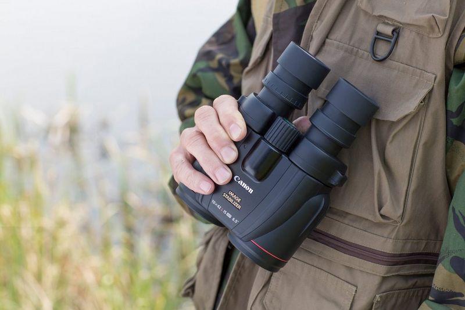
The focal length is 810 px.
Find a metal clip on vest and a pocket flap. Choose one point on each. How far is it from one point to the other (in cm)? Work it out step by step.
Metal clip on vest: at (385, 36), depth ≈ 76.2 cm
Pocket flap: at (376, 79), depth ≈ 76.7 cm
Offset in the image plane ≈ 4.1 cm
Depth offset = 76.7 − 76.2 = 0.5 cm
Distance = √(offset in the image plane² + depth offset²) = √(4.1² + 0.5²) = 4.1 cm
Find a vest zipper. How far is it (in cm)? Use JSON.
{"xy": [372, 252], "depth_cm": 77.1}
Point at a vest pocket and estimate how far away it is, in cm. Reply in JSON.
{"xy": [383, 133], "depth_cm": 76.7}
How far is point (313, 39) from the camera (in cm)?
81.0
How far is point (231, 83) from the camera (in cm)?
97.5
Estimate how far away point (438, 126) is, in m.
0.74
